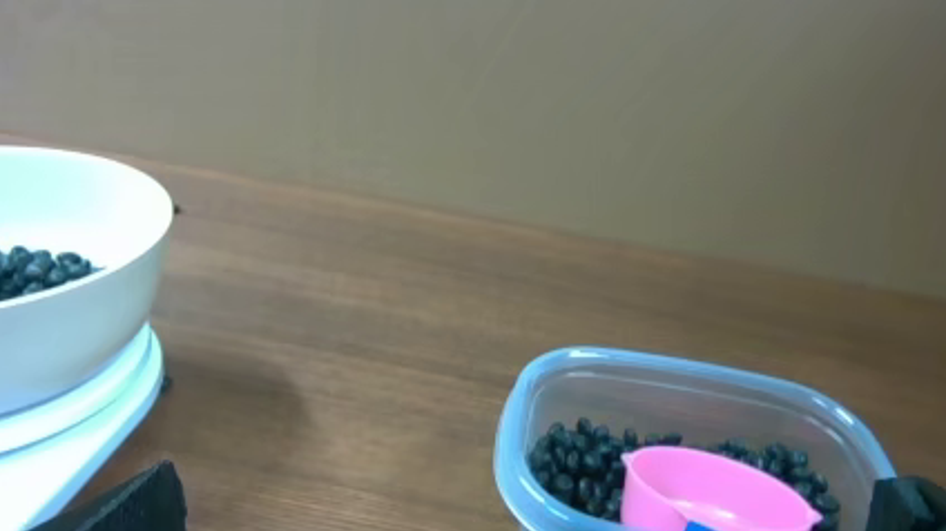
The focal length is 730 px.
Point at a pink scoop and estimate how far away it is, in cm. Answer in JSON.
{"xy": [686, 483], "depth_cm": 31.3}
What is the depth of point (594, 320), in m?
0.512
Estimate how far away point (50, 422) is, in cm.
29.7
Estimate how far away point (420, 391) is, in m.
0.412
